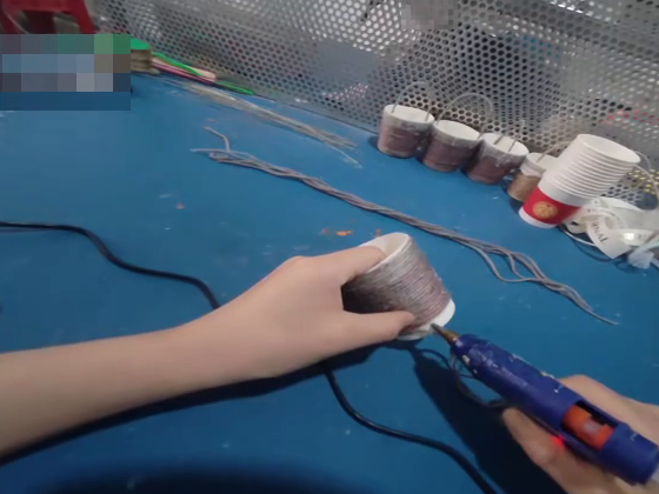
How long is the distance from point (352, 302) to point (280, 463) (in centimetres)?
10.8

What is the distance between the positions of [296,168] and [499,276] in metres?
0.27

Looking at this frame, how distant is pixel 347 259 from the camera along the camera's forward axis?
20.1cm

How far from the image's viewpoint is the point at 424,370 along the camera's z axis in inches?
9.88

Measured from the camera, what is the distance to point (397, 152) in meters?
0.50

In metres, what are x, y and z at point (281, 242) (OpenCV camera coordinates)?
(-0.039, -0.006, 0.327)

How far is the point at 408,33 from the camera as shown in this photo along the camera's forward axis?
0.66 m

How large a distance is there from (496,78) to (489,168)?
1.582ft

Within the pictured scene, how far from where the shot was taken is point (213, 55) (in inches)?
22.91

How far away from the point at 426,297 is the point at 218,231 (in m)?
0.19

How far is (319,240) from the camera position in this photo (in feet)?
1.11

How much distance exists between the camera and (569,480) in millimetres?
157

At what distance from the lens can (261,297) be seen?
19.0 centimetres

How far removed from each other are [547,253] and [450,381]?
9.30 inches

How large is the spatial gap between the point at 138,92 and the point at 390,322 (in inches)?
20.62

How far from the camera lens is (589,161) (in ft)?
1.09

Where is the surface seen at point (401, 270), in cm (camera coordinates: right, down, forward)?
(4.4, 1.9, 21.6)

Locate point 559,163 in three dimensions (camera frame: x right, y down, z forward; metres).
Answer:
(0.259, -0.124, 0.366)
